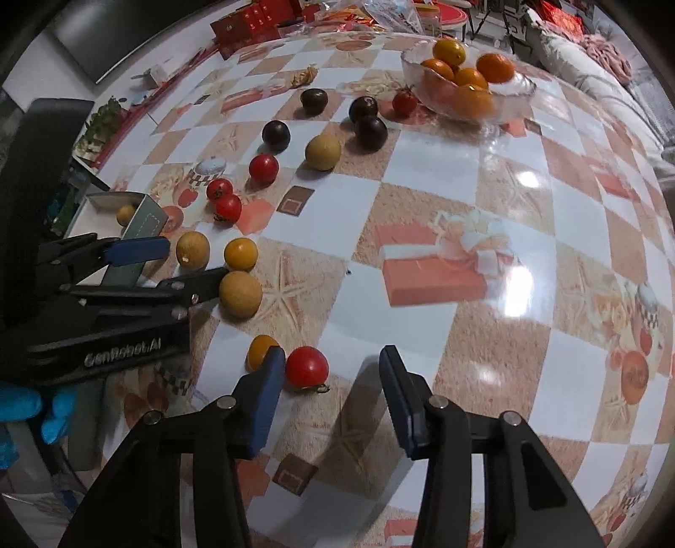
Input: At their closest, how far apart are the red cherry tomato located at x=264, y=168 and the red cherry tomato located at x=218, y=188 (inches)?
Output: 0.7 inches
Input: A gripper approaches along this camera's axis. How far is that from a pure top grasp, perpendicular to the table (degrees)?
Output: 23 deg
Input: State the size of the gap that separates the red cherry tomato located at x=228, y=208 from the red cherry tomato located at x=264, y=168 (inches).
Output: 0.8 inches
